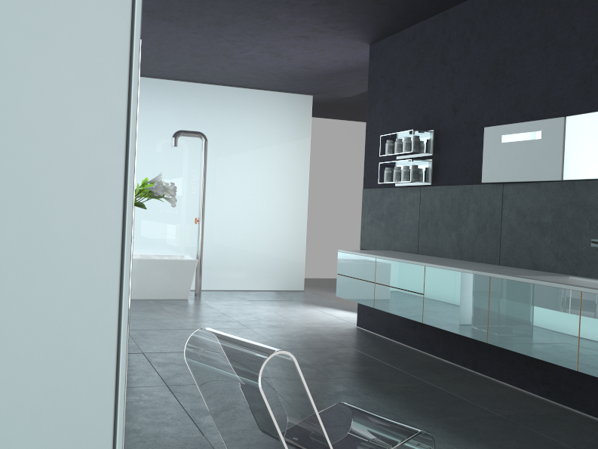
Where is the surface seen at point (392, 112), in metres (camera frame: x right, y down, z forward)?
(1.16, -1.40, 8.41)

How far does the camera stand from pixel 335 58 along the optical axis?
9.83 metres

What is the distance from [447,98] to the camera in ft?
24.0

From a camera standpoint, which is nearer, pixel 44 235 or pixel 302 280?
pixel 44 235

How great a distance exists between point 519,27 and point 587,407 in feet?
11.1

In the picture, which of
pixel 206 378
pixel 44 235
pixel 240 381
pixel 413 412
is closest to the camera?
pixel 44 235

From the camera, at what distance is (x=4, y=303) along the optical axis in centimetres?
145

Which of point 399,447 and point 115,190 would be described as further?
point 399,447

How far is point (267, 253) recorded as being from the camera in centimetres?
1264

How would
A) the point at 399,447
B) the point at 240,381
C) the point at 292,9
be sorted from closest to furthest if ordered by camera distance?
1. the point at 240,381
2. the point at 399,447
3. the point at 292,9

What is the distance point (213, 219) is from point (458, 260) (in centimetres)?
623

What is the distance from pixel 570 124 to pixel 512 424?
2.47 metres

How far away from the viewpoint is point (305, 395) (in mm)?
3138

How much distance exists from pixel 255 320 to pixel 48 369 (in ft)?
25.4

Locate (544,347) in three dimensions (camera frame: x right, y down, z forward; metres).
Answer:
(1.73, 0.87, 4.84)

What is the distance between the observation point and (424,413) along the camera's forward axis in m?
5.19

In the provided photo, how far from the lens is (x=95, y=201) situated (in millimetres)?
1523

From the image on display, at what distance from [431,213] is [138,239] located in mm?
6044

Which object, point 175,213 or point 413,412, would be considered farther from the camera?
point 175,213

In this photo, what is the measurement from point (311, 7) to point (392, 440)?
17.3 ft

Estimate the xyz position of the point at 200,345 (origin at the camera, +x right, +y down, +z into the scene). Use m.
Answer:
(-0.49, 0.60, 3.31)

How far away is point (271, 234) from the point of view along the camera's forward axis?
1265 centimetres

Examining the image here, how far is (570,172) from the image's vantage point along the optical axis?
5.62 metres
